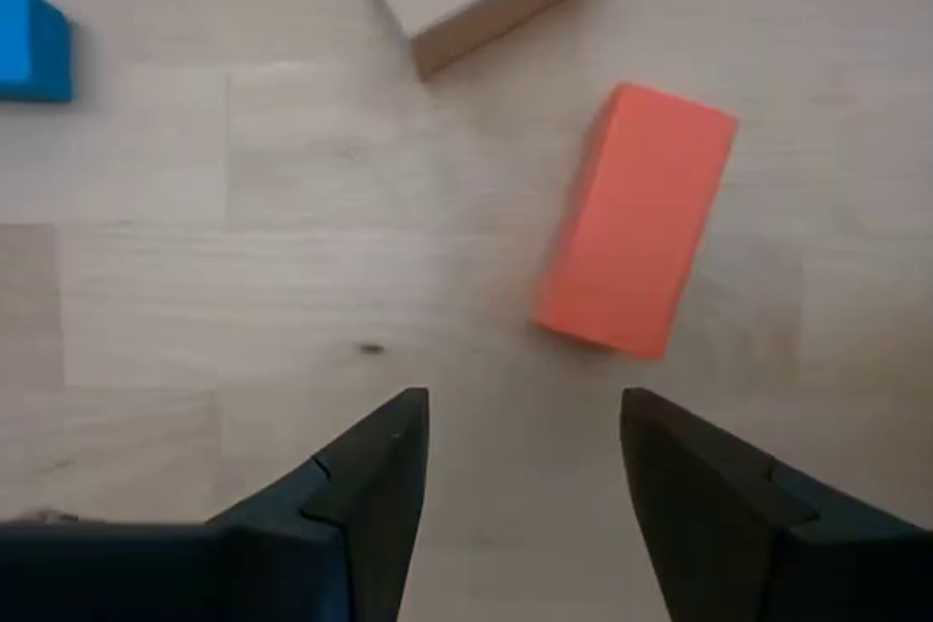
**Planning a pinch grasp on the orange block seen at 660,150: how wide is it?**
3.1 cm

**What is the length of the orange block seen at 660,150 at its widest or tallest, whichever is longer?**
6.1 cm

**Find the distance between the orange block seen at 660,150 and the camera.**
13.5 cm

